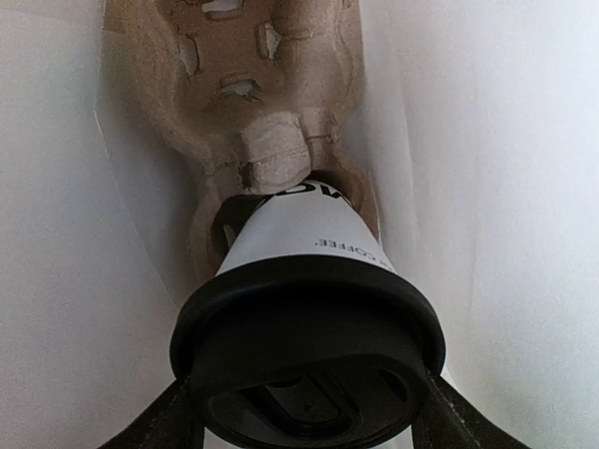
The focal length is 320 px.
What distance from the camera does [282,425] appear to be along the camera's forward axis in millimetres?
79

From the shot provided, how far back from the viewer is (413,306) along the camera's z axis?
0.259 feet

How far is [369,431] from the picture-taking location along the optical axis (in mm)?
83

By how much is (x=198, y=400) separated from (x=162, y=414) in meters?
0.011

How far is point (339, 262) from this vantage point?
7.8 cm

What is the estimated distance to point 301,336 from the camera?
67mm

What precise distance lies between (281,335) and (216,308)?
20mm

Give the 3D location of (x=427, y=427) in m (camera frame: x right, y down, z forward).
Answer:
(0.038, 0.064, 0.080)

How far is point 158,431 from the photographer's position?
60 mm

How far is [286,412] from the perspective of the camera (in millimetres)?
78

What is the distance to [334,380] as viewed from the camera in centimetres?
7.3

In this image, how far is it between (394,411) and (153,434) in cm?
6.6

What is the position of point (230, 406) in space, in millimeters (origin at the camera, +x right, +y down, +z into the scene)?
(-19, 49, 73)
